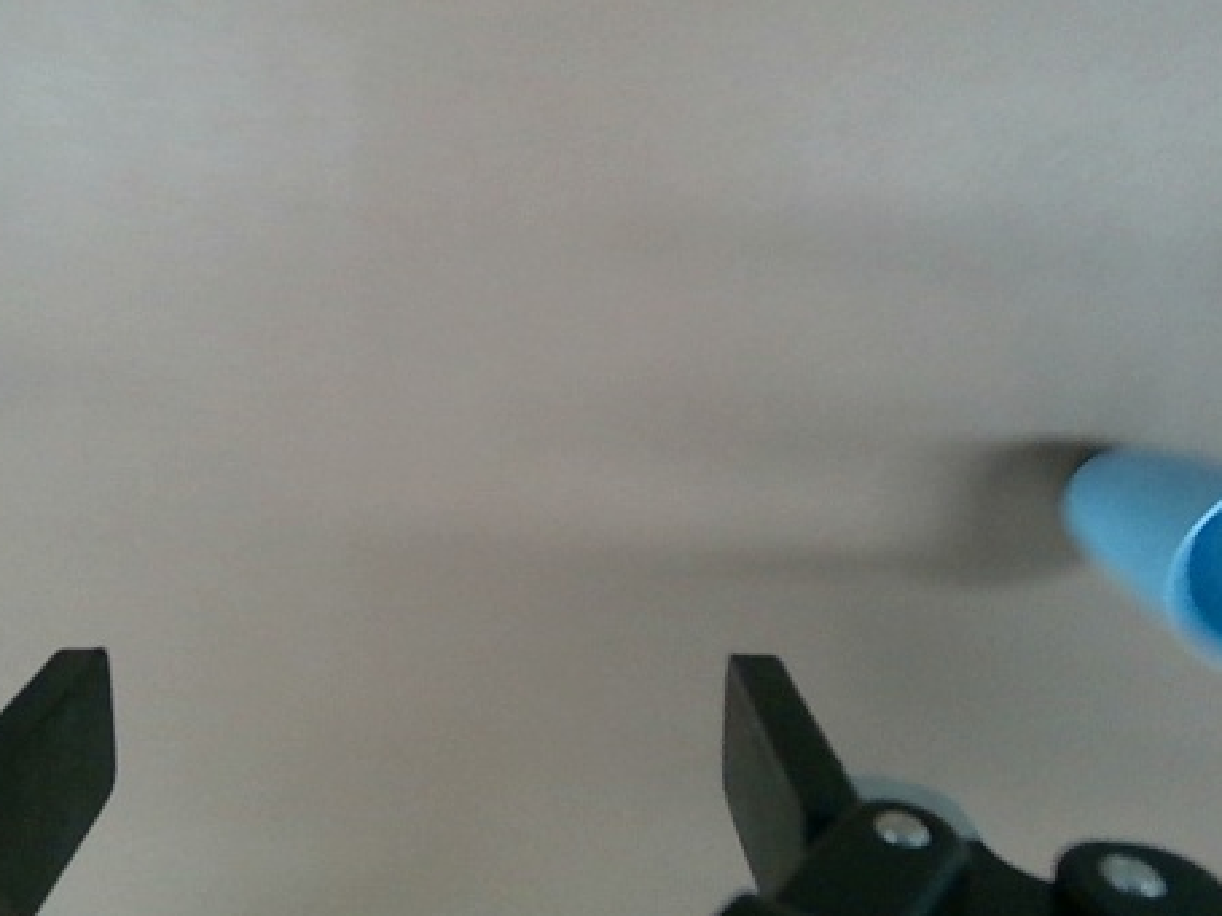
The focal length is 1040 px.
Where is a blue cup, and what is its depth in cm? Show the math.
Location: (1217, 581)
Opposite edges: (1184, 639), (1217, 462)
Apparent size = √((1217 − 1184)² + (639 − 462)²) = 180 px
Physical size ≈ 8.0 cm
Depth = focal length × physical size / apparent size = 1040 × 8.0 / 180 = 46.2 cm
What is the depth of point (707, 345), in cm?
51.0
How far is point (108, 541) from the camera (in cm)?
52.5
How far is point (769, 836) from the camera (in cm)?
12.6
